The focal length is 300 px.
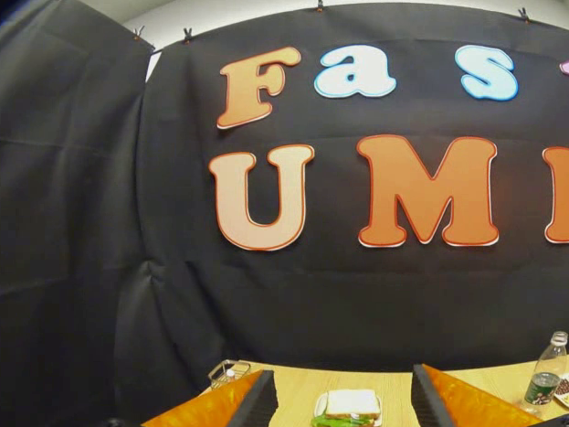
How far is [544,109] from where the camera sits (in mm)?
480

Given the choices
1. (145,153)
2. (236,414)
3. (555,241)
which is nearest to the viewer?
(236,414)

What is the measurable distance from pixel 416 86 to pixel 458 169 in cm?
28.1

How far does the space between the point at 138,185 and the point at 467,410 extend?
96.0 cm

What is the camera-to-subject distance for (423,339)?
589 mm

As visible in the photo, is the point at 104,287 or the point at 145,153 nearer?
the point at 104,287

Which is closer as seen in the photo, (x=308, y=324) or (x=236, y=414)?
(x=236, y=414)

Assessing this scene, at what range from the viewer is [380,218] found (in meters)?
0.638

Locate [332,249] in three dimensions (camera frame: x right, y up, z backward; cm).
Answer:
(11.5, -9.7, -68.0)

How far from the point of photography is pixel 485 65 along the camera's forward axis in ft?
1.840

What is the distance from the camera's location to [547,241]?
18.38 inches

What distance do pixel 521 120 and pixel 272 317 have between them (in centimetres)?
89.6

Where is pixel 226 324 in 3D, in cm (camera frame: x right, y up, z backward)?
(-18.6, -37.1, -80.7)

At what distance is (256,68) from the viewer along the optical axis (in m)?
0.837

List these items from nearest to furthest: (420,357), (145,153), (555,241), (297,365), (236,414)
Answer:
1. (236,414)
2. (555,241)
3. (420,357)
4. (297,365)
5. (145,153)

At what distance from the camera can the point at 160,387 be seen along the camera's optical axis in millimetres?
642

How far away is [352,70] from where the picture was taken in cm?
71.2

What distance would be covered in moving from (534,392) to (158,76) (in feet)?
5.005

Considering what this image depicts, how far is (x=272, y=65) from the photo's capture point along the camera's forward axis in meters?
0.813

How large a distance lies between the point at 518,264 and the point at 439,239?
216 mm

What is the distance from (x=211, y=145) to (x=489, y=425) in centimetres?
90.2

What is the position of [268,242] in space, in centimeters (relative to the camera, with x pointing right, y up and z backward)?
(-4.1, -8.4, -73.8)

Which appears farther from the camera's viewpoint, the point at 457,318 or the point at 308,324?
the point at 308,324
